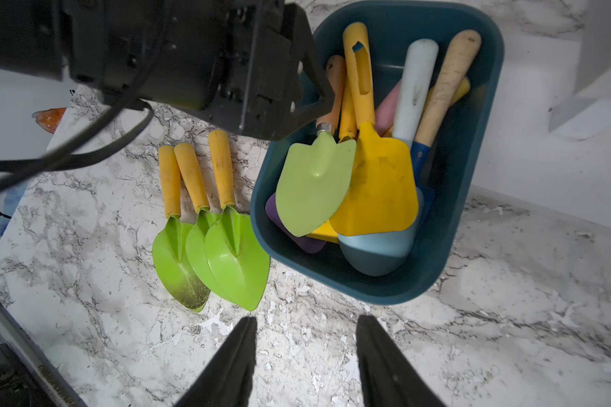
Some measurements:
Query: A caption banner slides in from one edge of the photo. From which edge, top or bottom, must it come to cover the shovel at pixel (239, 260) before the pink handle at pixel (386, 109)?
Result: bottom
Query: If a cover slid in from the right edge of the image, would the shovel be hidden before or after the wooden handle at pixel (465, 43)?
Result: after
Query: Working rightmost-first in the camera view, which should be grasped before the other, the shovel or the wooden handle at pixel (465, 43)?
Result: the wooden handle
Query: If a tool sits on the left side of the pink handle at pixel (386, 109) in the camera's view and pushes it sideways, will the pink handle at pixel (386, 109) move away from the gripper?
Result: yes
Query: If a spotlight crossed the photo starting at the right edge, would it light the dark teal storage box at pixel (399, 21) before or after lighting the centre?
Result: before
